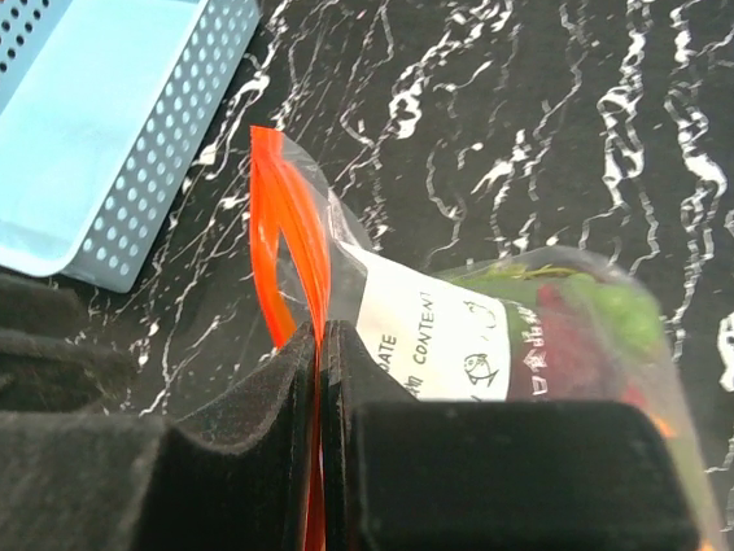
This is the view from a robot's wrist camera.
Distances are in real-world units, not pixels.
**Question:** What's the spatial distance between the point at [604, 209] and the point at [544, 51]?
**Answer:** 143 mm

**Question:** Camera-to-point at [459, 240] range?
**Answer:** 362 mm

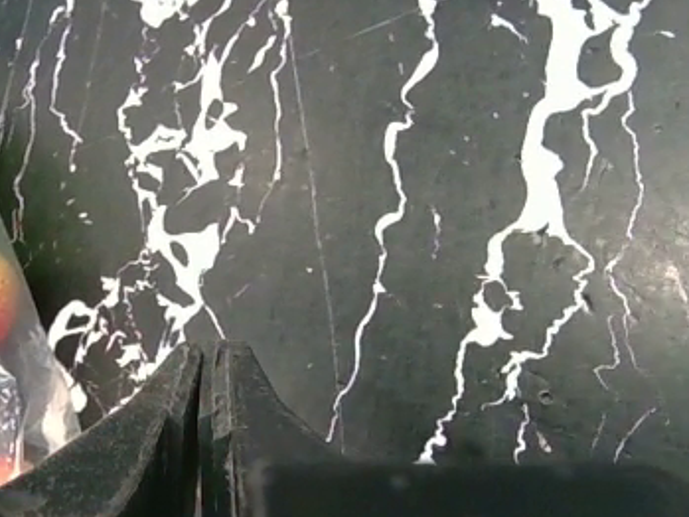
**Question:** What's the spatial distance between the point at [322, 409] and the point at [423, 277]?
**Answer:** 43 mm

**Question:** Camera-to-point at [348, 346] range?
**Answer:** 202 mm

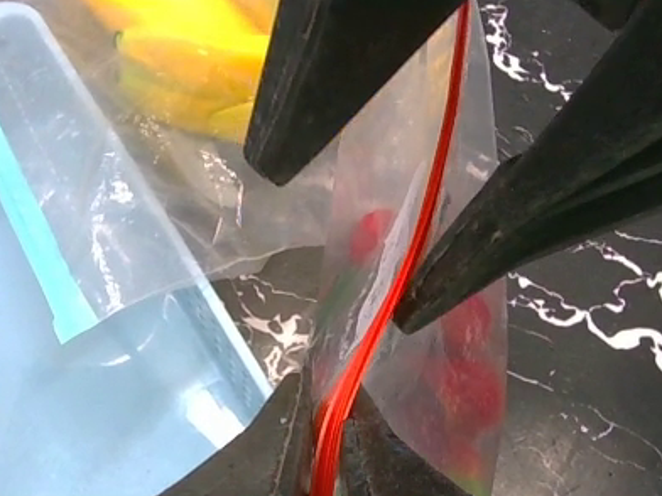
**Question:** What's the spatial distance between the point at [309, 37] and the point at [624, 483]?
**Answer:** 329 mm

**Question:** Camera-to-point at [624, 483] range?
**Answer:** 356 mm

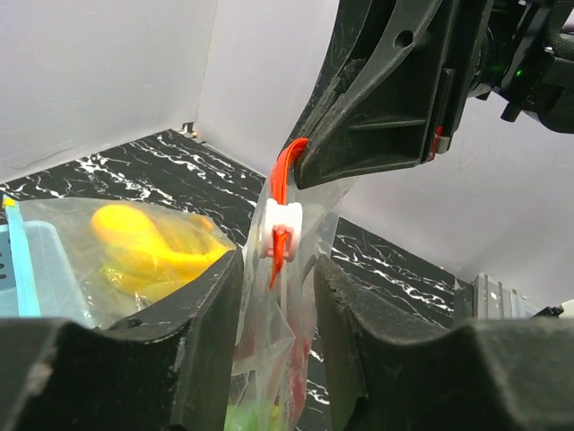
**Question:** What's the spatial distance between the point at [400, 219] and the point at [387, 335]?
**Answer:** 711 mm

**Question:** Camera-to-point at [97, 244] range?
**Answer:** 390 mm

